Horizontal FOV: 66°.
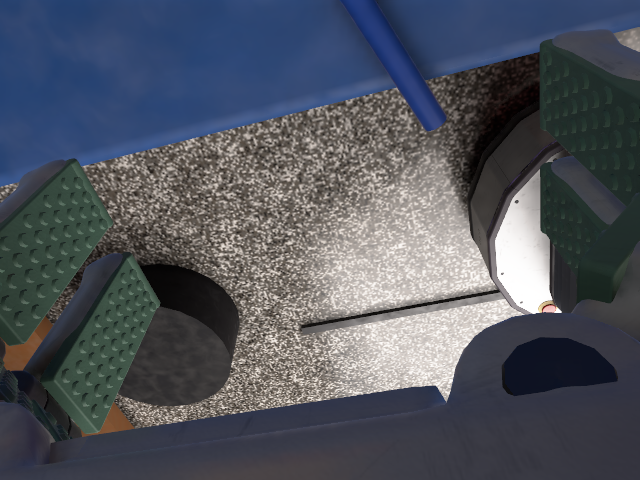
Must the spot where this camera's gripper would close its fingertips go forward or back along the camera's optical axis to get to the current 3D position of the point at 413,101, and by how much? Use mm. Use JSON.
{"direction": "forward", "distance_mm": 169}

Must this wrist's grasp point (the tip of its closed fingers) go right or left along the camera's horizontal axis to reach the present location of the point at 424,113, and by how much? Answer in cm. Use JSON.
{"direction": "right", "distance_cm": 6.5}

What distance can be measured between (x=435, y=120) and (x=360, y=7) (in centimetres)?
8.1

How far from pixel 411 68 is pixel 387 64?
0.015 metres

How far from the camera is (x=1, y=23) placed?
288mm

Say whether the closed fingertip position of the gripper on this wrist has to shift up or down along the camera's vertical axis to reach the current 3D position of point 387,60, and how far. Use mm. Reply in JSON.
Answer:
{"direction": "up", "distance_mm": 92}

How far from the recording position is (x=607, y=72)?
0.084m

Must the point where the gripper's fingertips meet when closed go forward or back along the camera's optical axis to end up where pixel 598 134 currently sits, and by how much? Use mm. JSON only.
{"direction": "back", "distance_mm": 40}

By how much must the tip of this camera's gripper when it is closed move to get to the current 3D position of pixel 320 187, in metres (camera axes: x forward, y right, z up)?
(1.185, 0.002, 0.129)

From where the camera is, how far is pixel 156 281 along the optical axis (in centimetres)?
140.2

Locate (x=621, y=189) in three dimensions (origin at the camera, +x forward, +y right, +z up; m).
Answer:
(0.085, 0.052, 0.009)

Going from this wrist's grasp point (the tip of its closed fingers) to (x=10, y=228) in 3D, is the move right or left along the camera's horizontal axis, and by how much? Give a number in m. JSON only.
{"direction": "left", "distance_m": 0.062}

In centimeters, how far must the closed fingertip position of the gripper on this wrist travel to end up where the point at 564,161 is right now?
6.1

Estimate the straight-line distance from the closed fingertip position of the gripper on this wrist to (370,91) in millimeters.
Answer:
206

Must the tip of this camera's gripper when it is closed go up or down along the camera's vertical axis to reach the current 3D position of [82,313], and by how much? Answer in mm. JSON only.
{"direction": "down", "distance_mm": 30}

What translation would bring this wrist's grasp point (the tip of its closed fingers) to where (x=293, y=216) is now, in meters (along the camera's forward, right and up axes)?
(1.239, -0.074, 0.054)

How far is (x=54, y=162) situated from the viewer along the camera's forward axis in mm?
120

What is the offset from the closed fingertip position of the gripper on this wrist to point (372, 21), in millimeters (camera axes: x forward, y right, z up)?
(143, 30, 109)

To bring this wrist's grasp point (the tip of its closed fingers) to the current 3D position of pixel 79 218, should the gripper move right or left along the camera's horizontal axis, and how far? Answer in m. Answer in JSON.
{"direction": "left", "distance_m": 0.059}
